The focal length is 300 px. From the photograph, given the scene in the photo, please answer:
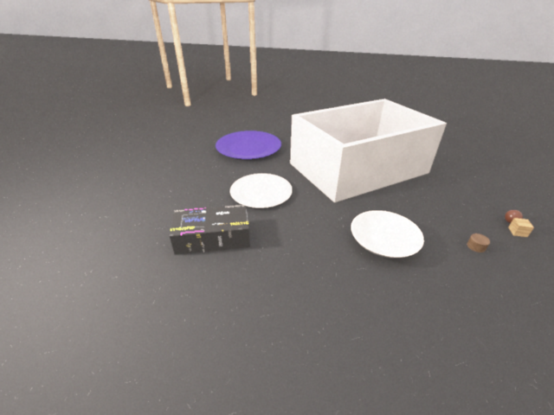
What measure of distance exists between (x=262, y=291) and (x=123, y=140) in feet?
3.043

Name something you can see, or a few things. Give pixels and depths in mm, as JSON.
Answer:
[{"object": "plate", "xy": [248, 144], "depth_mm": 1153}, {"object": "cylinder", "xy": [478, 243], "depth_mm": 689}, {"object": "cube", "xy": [520, 227], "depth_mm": 732}, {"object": "bowl", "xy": [387, 233], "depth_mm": 744}]

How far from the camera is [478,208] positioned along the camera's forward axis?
0.837 m

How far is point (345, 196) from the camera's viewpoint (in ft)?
2.842

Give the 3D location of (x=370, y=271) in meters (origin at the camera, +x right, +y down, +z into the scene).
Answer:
(0.203, 0.139, 0.650)

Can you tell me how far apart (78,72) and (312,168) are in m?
2.072

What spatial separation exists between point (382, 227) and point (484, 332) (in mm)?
300

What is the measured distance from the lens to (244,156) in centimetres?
105.8

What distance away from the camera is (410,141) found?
2.837ft

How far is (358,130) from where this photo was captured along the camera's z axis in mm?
1086

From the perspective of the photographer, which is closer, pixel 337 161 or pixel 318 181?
pixel 337 161

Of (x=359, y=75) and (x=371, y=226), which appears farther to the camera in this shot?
(x=359, y=75)

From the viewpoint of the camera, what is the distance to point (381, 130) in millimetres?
1118

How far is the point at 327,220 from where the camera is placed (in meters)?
0.793

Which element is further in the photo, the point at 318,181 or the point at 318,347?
the point at 318,181

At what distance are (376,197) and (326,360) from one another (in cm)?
52.0

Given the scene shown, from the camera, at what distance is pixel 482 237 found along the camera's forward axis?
27.79 inches

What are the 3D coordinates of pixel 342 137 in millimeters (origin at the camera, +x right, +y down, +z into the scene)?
(232, -248, 1070)
